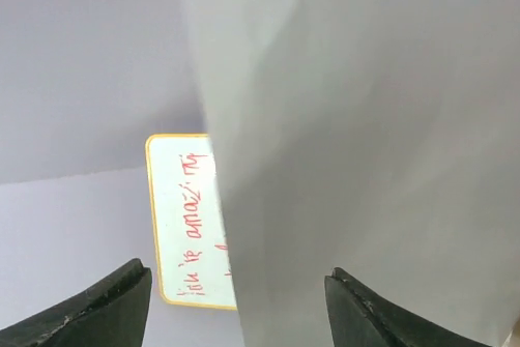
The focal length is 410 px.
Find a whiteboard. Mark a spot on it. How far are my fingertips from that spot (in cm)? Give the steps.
Where the fingertips would meet: at (235, 278), depth ≈ 14.9 cm
Whiteboard: at (188, 221), depth ≈ 78.7 cm
Ahead = object depth − fingertip depth = 78.7 − 14.9 = 63.8 cm
Right of the fingertips ≈ -11.8 cm
Down from the fingertips ≈ -2.6 cm
Distance = √(ahead² + right² + down²) = √(63.8² + (-11.8)² + (-2.6)²) = 64.9 cm
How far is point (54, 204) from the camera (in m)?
0.85
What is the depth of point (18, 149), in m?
0.71
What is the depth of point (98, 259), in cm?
84.6
